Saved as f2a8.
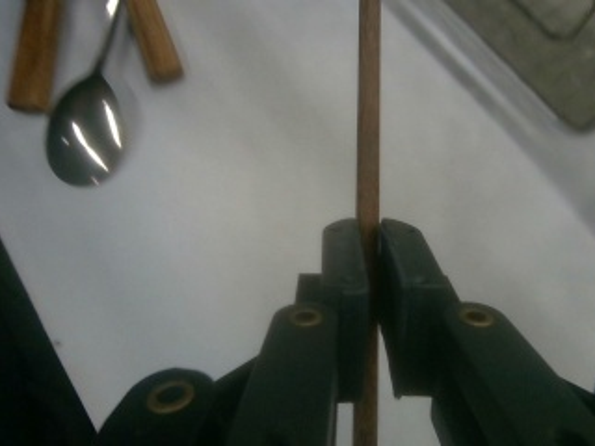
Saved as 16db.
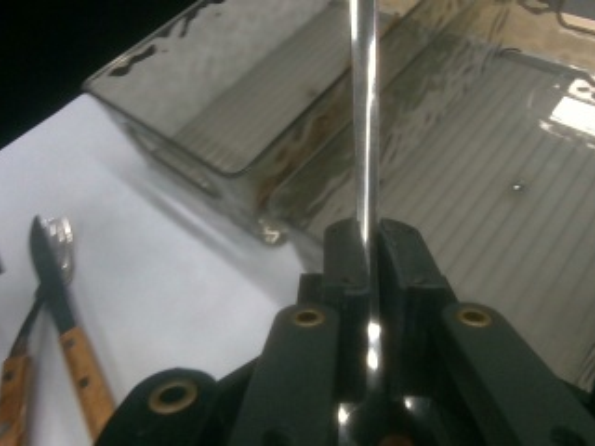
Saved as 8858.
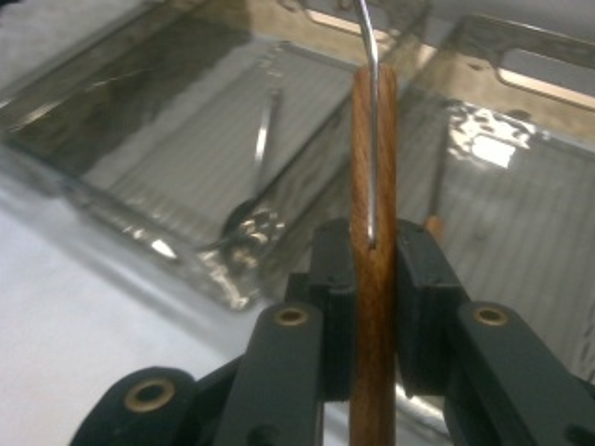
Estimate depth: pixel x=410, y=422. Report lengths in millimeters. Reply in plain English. The depth is 188 mm.
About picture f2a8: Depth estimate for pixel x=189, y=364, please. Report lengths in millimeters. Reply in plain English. I'd say 168 mm.
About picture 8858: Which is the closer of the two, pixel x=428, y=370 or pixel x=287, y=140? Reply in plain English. Going with pixel x=428, y=370.
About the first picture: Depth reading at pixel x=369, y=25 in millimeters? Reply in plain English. It's about 89 mm away.
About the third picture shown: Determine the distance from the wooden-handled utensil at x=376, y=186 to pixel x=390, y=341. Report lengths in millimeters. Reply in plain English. Somewhere around 34 mm.
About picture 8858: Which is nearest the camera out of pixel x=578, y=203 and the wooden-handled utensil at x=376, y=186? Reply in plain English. The wooden-handled utensil at x=376, y=186, it seems.
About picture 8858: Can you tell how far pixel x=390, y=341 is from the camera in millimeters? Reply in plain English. Around 85 mm.
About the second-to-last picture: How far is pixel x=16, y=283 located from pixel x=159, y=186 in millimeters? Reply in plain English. It's about 116 mm.
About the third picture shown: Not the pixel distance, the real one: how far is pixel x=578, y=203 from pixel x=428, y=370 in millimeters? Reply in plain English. I get 268 mm.
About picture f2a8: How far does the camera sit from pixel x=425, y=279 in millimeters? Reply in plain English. I'd say 72 mm.
